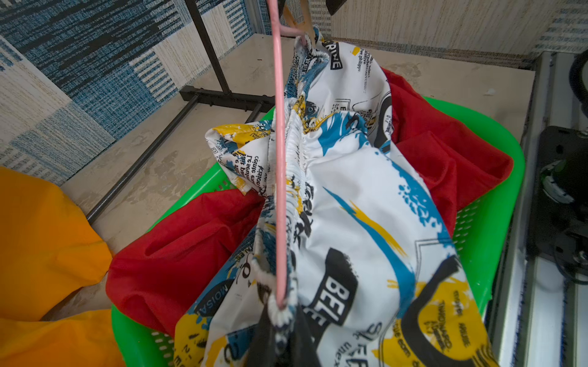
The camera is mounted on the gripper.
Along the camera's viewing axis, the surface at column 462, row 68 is 36.6 cm out.
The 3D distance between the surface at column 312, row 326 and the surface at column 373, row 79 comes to 21.7 cm.
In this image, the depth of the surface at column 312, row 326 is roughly 10.8 cm.
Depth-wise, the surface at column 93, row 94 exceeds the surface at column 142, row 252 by 27.4 cm.
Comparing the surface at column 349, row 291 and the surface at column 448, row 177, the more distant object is the surface at column 448, row 177.
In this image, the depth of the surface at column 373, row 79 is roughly 21.7 cm.
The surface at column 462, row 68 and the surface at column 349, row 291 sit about 44.8 cm from each other.
